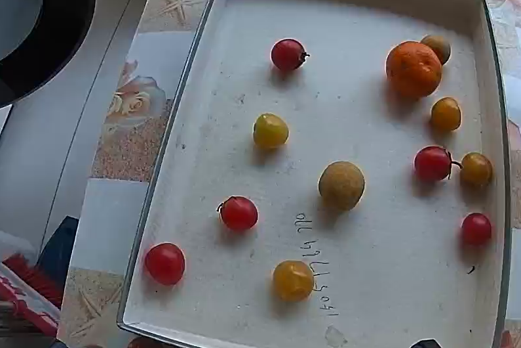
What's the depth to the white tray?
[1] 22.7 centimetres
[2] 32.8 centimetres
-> 1
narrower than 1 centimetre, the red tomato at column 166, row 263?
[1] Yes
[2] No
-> 2
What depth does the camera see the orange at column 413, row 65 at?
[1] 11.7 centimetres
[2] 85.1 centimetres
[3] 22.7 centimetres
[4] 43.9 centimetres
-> 3
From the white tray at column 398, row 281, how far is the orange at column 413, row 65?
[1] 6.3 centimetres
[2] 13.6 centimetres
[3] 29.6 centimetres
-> 2
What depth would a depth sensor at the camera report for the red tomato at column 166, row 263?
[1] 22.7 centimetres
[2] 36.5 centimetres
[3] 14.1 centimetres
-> 1
